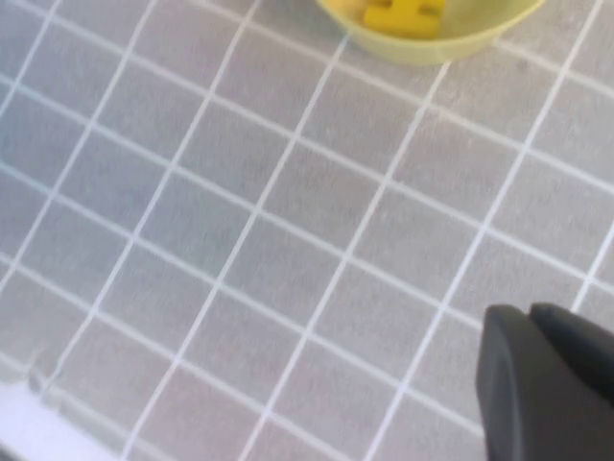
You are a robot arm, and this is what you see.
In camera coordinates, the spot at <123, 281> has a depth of 28 cm.
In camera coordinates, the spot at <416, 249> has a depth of 26 cm.
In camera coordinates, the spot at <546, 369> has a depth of 9 cm.
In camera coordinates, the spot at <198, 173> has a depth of 28 cm.
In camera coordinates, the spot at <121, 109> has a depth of 29 cm.
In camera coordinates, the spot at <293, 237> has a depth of 27 cm.
